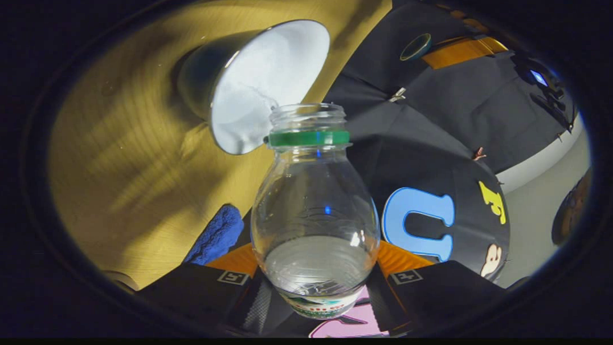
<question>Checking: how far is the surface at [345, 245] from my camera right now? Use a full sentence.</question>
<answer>By my estimate, the surface at [345, 245] is 7.0cm from the camera.</answer>
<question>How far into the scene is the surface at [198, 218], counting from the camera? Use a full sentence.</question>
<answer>In camera coordinates, the surface at [198, 218] has a depth of 13.6cm.</answer>
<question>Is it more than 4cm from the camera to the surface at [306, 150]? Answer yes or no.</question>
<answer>Yes.</answer>
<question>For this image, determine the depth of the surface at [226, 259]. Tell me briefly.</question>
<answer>The depth of the surface at [226, 259] is 8.5cm.</answer>
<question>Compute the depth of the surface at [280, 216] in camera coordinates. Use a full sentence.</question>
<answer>The camera sees the surface at [280, 216] at a depth of 7.3cm.</answer>
